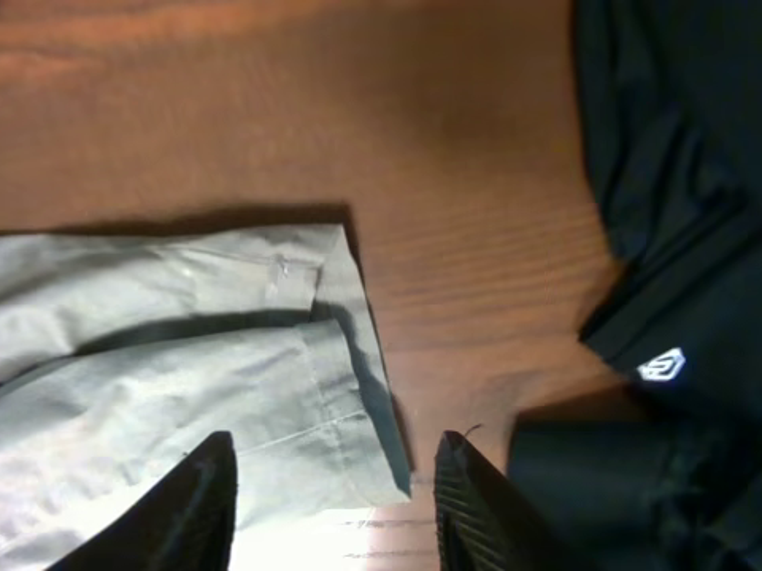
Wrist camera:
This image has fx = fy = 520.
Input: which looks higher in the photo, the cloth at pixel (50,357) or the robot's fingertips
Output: The cloth at pixel (50,357) is higher in the photo.
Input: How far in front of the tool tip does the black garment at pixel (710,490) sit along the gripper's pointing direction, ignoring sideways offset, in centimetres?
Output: Something like 8 centimetres.
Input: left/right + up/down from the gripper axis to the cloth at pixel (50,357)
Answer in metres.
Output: Go 0.15 metres left and 0.07 metres down.
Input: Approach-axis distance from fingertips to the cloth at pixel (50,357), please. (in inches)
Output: Still 6 inches.
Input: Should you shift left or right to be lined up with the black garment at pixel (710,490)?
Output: That's right.
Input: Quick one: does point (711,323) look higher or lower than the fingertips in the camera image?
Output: Point (711,323) is higher in the camera image.
